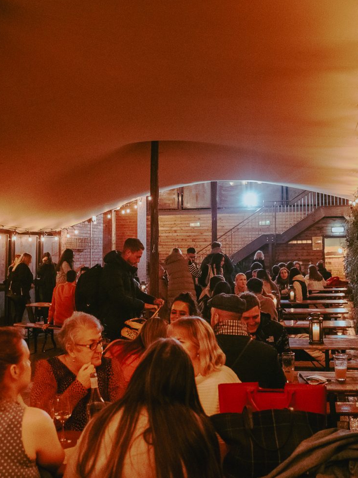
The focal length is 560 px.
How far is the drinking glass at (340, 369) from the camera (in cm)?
400.0
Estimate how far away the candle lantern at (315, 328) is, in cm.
581.2
